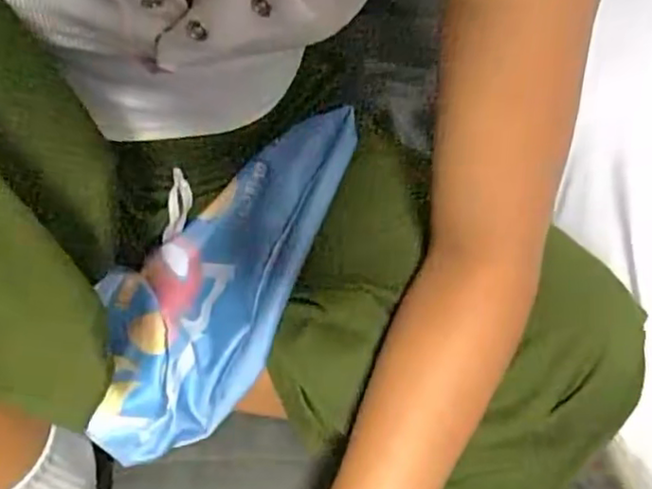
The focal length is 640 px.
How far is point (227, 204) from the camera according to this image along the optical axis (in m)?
0.462

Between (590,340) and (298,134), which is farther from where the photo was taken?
(298,134)

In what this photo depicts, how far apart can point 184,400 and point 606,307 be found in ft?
0.940

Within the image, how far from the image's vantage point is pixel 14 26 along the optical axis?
244mm

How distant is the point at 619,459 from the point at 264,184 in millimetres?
293

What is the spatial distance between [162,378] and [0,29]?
0.266m

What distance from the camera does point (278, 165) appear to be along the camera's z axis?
448 millimetres

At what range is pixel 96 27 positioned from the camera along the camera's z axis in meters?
0.274

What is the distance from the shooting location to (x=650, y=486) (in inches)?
15.44

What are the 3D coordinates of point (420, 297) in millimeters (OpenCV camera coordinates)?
(50, 28, 343)

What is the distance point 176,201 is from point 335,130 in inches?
4.80

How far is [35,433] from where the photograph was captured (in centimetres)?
37.8

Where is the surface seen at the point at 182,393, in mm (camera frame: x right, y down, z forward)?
(-101, 105, 452)

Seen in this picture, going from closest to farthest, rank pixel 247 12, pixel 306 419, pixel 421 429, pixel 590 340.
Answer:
1. pixel 247 12
2. pixel 421 429
3. pixel 590 340
4. pixel 306 419

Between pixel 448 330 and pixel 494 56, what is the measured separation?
0.135 m

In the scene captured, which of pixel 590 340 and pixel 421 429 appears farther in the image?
pixel 590 340

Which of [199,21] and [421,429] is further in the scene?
[421,429]

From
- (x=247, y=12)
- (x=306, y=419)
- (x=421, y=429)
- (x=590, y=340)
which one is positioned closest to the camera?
(x=247, y=12)

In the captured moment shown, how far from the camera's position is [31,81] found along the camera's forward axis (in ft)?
0.850

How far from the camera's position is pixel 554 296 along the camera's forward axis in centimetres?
38.3

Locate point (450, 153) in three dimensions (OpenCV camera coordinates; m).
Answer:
(0.061, -0.044, 0.313)

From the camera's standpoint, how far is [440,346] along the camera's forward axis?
0.330 m

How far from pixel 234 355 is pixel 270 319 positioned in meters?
0.035
